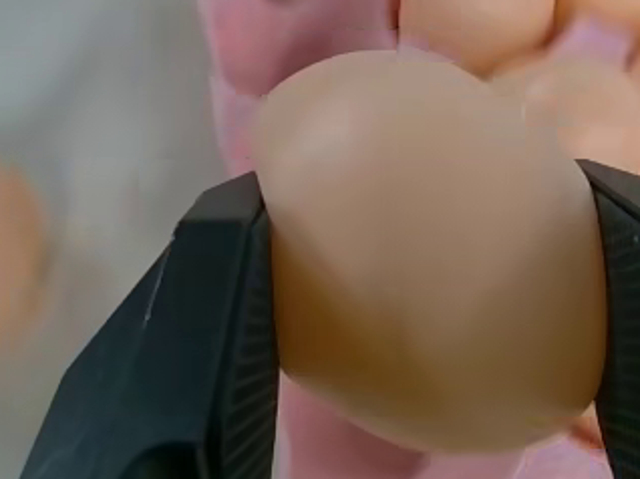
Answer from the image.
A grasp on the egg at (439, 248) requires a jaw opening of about 34 mm.
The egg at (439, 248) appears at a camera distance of 78 mm.
